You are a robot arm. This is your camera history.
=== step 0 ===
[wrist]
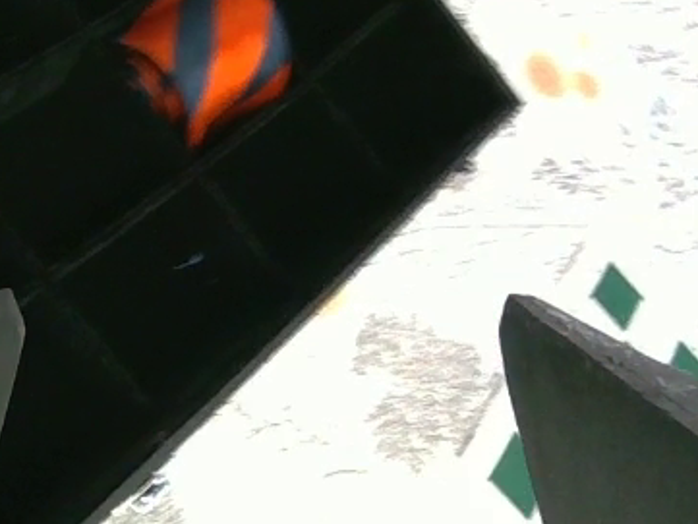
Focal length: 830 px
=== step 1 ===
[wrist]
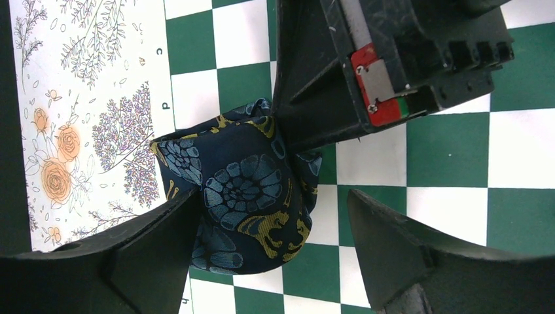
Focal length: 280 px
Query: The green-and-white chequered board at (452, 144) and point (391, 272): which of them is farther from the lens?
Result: green-and-white chequered board at (452, 144)
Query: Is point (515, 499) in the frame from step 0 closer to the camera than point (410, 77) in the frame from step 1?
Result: no
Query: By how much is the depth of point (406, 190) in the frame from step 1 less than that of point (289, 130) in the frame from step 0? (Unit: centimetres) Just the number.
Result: 28.1
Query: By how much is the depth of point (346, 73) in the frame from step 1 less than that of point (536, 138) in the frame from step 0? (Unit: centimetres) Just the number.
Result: 49.6
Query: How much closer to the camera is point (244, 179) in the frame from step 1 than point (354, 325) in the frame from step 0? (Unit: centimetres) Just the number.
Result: 34.1
